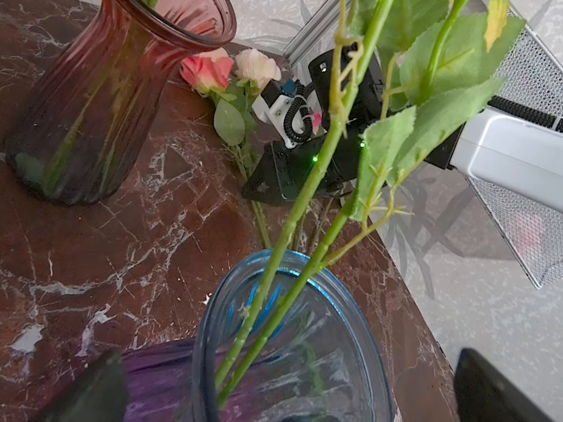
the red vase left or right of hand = Left
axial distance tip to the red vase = 20.8 centimetres
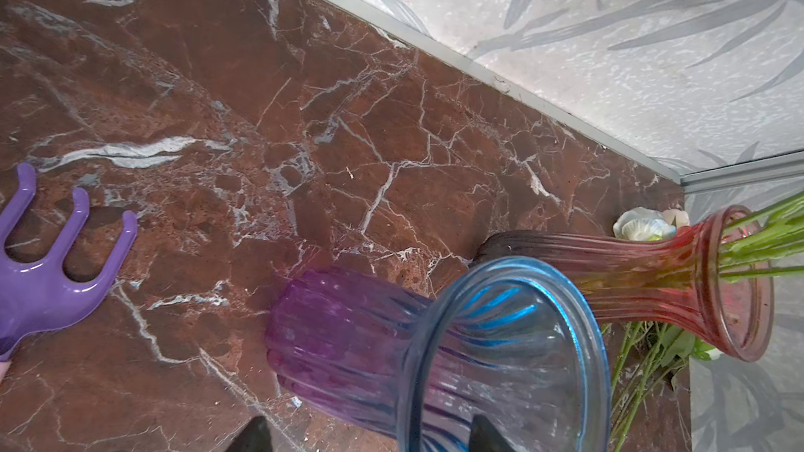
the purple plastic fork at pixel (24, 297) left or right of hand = Left
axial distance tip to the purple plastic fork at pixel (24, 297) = 11.6 centimetres
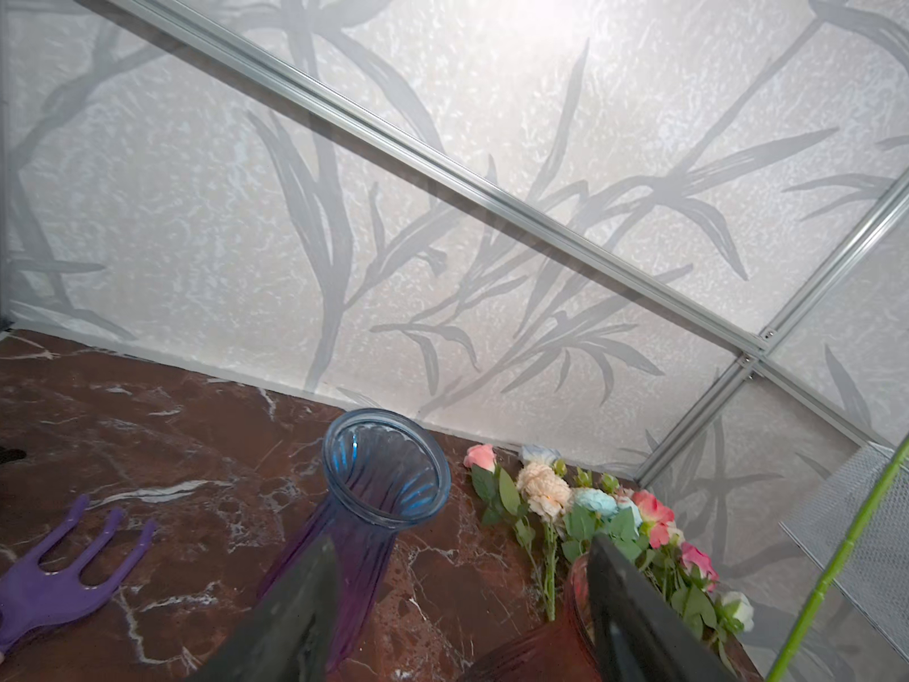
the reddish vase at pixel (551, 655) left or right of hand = Right
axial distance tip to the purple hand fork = 11.7 centimetres
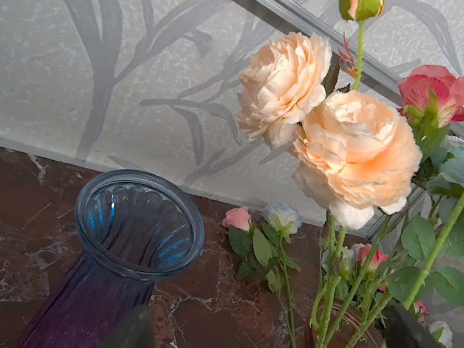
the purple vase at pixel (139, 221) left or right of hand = Left
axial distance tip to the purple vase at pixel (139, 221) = 17.0 centimetres
